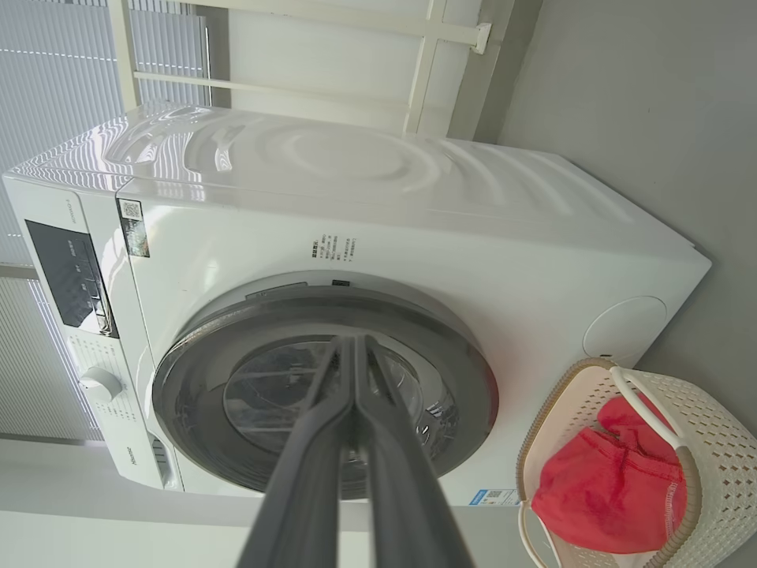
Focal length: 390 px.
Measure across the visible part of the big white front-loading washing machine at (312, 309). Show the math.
Actual span: about 77.0 cm
Edge pixels: (44, 286), (654, 339)
Span in the image = sqrt((654 - 44)^2 + (339 - 286)^2) = 612 px
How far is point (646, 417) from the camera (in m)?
0.403
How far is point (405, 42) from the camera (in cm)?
113.3
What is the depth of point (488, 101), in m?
1.060
